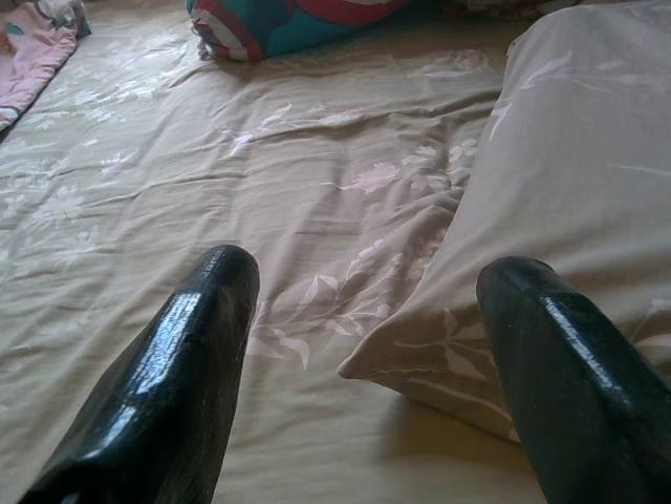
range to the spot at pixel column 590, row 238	290 mm.
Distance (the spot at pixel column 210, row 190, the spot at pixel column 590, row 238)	443 mm.
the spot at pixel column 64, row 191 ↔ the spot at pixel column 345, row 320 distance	467 mm.
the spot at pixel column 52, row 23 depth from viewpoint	971 mm.
